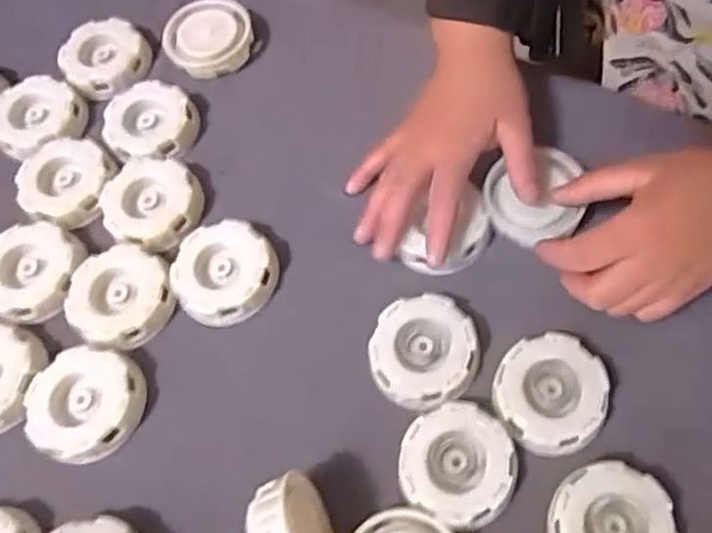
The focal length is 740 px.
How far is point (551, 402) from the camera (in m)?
0.411
